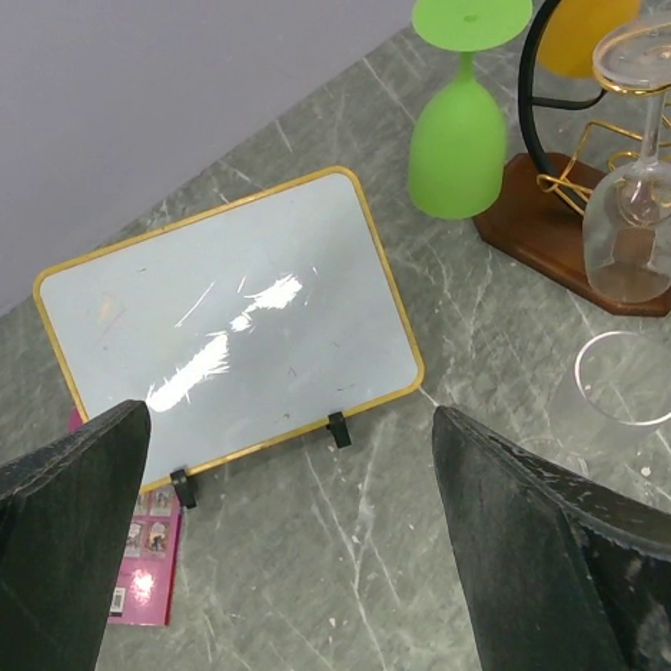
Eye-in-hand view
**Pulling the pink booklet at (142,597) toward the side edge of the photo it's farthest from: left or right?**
Right.

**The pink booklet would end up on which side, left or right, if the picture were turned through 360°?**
Left.

